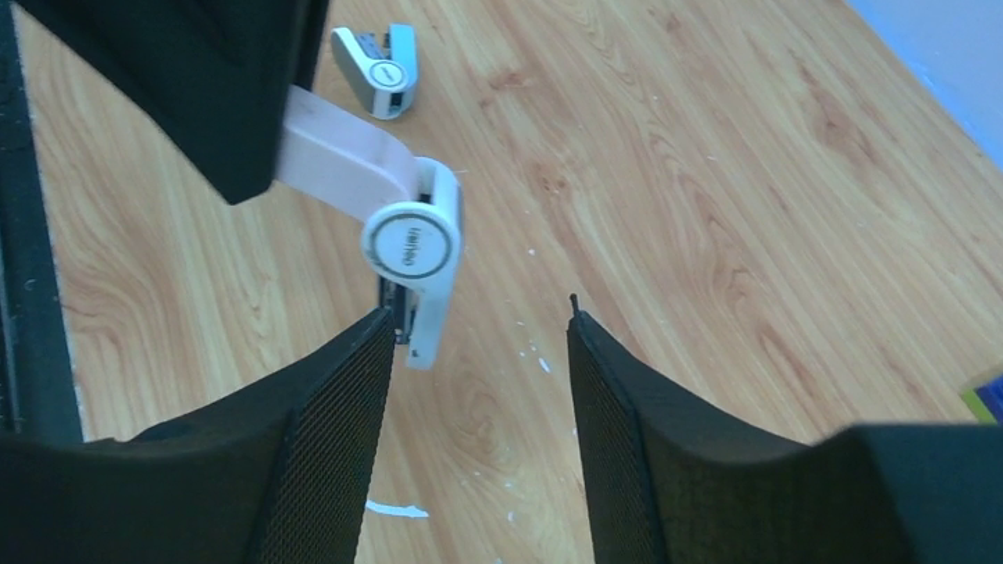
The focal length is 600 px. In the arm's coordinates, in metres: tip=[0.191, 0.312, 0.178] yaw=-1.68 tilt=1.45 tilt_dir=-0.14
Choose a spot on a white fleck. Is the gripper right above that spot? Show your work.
White fleck: at (411, 513)
Where the gripper would land: (399, 471)
Offset right in the picture ≈ 0.008 m
Offset up in the picture ≈ -0.018 m
Picture right, in the arm's axes = (cos(yaw), sin(yaw)) = (cos(-1.68), sin(-1.68)) = (-0.109, -0.994)
Picture up, in the arm's axes = (-sin(yaw), cos(yaw)) = (0.994, -0.109)
Move = offset right × picture right + offset up × picture up = 0.008 × (-0.109, -0.994) + (-0.018) × (0.994, -0.109) = (-0.019, -0.006) m
Goal = tip + move = (0.191, 0.312) + (-0.019, -0.006) = (0.172, 0.306) m
Distance to move = √((-0.019)² + (-0.006)²) = 0.01992 m
Lined up (within 0.02 m)? 0.01992 < 0.02, so yes
